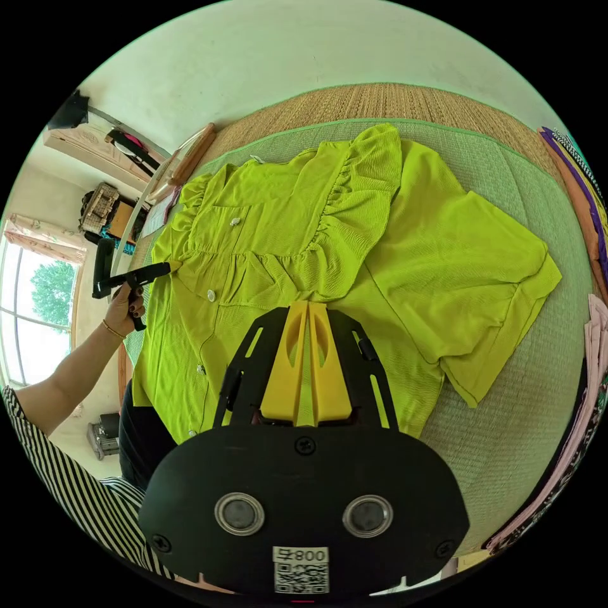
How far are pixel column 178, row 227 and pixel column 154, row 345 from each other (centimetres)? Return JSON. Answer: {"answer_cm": 30.7}
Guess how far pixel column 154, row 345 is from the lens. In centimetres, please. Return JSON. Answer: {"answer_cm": 35.8}
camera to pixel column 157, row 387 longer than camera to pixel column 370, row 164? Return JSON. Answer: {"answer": true}
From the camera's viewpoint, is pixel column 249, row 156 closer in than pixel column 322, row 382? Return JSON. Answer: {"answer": false}
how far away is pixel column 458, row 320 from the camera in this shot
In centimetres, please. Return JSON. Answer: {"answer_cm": 12.5}
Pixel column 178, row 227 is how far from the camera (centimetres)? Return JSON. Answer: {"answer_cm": 34.6}
